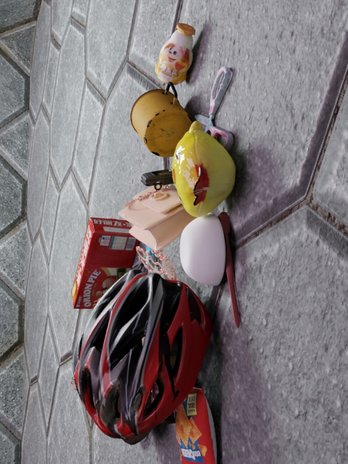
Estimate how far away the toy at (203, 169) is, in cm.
93.7
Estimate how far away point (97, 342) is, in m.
1.105
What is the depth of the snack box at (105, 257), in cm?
138.4
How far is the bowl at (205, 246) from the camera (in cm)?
93.7
